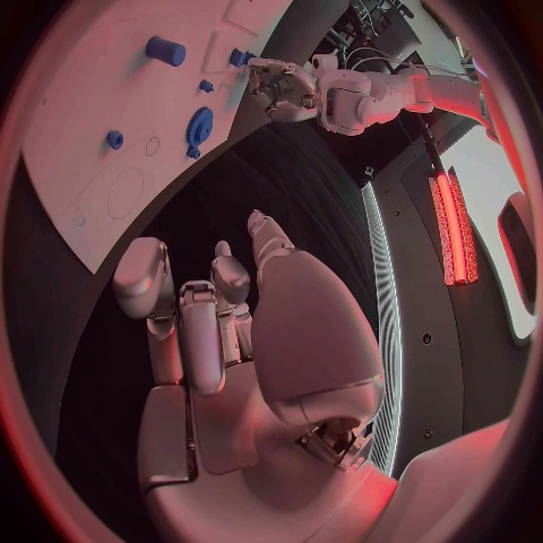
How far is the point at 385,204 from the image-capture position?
171.1 cm

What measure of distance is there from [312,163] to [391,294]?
4.445 feet

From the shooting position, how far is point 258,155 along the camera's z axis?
95.0 cm

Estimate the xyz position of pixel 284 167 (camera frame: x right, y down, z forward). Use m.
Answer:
(0.137, -0.647, 1.080)

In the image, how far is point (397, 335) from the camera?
0.92m

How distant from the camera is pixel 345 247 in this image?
117.9cm

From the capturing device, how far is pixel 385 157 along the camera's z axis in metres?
1.96

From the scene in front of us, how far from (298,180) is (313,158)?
2.386 feet

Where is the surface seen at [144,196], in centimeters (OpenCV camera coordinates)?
(-19.2, -9.4, 18.1)

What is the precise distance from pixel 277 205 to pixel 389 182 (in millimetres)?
2244

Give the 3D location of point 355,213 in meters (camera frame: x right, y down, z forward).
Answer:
(1.129, -0.595, 1.694)

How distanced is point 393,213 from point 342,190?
2.394 ft

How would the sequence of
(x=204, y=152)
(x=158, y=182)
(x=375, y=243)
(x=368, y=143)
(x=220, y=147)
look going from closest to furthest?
(x=158, y=182), (x=204, y=152), (x=220, y=147), (x=375, y=243), (x=368, y=143)

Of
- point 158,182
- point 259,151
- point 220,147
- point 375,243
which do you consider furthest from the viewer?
point 375,243

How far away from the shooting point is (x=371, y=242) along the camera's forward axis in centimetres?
165.2

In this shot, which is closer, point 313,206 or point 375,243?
point 313,206

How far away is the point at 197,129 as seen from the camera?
0.635 ft

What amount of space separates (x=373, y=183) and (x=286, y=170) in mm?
2098

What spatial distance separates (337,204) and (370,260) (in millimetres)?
617

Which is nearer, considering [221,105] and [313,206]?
[221,105]

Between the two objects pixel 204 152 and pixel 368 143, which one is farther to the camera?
pixel 368 143

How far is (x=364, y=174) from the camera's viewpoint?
2199 millimetres

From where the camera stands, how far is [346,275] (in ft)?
3.41
